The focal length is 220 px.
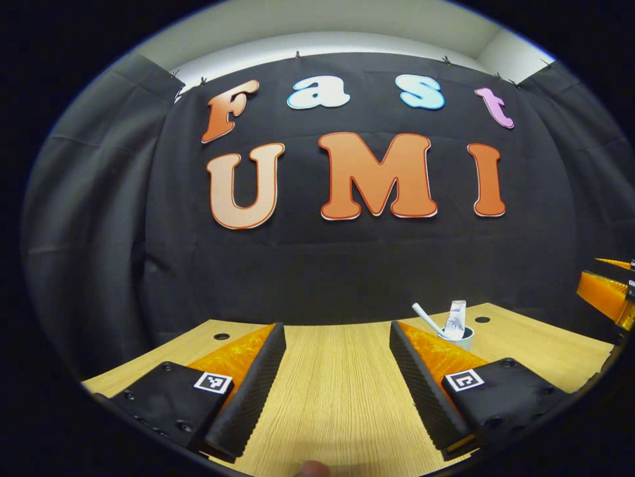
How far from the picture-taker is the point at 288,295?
0.651 metres

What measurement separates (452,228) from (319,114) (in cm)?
65.1

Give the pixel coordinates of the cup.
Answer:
[464,341]

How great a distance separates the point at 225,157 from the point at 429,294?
91.0 cm

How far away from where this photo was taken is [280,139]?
2.180 feet

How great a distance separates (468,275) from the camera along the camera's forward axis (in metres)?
0.580

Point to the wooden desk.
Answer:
(337,398)

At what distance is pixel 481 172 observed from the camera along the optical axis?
1.899 feet

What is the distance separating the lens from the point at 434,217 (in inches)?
23.69

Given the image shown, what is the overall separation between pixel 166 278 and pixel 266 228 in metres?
0.518

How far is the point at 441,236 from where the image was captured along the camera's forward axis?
23.38 inches

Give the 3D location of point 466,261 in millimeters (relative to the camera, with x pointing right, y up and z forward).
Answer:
(499, -86, 580)

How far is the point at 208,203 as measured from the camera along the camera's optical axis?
0.700 m

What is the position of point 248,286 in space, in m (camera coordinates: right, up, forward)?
(-0.234, -0.180, 0.666)

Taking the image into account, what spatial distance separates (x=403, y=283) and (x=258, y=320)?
510 mm

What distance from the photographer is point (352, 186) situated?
0.636 metres
